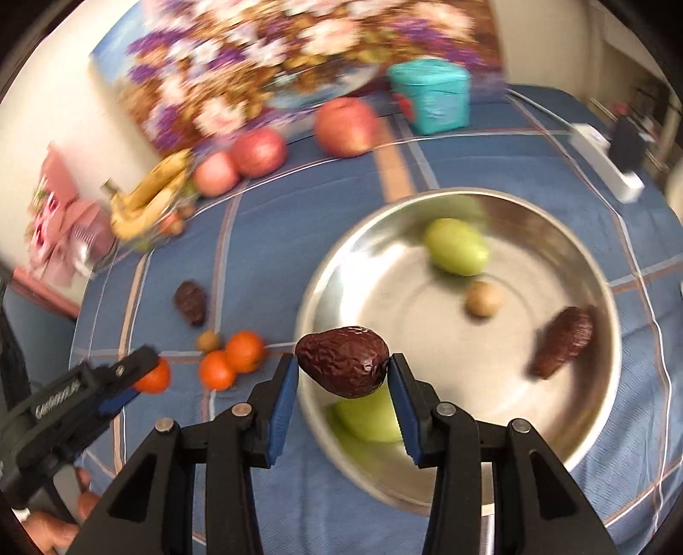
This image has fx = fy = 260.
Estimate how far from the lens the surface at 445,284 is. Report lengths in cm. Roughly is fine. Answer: 19 cm
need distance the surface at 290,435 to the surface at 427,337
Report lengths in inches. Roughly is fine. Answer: 5 in
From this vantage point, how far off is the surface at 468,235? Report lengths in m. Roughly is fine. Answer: 0.16 m
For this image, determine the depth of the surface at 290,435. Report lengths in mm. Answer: 181 mm
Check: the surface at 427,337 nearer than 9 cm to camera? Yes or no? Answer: No
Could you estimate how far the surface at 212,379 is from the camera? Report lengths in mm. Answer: 196 mm
